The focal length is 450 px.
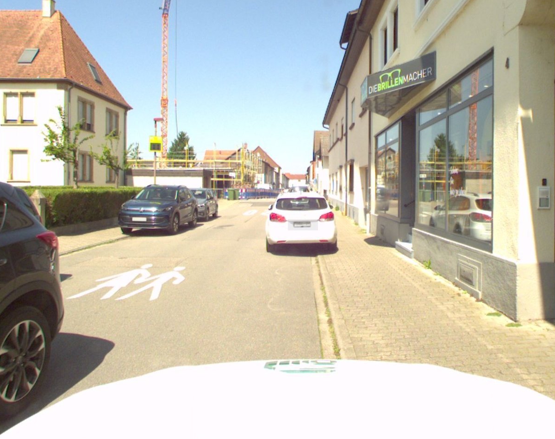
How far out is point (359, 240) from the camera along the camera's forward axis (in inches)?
516

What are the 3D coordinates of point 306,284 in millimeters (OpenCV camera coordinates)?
(525, 1078, 7756)

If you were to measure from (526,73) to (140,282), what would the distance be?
6.34 meters

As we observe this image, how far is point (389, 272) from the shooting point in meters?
7.99

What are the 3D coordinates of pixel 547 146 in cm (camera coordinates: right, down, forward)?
(304, -81, 486)

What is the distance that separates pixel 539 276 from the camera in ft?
16.2

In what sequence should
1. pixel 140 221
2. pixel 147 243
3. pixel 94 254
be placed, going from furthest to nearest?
pixel 140 221 → pixel 147 243 → pixel 94 254

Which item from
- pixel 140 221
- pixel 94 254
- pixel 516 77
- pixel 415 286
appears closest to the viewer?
pixel 516 77

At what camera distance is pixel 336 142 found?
30.6m

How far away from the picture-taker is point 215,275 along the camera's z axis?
8376 mm

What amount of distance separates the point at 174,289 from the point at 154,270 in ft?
5.22

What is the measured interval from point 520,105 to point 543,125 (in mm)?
341

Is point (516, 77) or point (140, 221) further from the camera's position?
point (140, 221)

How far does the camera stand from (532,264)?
4926 mm

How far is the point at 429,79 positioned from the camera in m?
8.07

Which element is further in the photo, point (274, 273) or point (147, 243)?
point (147, 243)

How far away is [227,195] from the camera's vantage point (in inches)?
1672

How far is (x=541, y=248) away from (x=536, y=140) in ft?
3.96

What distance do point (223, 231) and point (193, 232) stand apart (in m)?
1.07

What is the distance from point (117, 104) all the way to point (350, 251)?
28950mm

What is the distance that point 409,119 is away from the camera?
10774 mm

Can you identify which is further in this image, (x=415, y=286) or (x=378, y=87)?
(x=378, y=87)

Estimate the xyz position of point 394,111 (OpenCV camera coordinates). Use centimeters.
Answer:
(307, -279, 1143)
